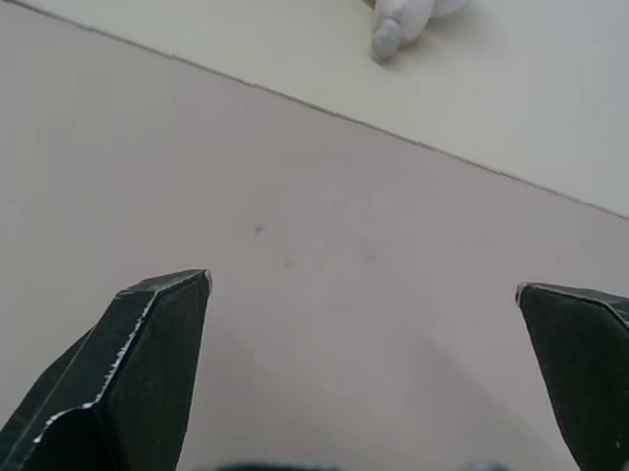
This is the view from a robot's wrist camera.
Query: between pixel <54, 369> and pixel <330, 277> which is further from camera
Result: Pixel <330, 277>.
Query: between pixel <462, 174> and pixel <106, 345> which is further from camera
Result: Pixel <462, 174>.
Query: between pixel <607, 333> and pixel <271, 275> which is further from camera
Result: Pixel <271, 275>.
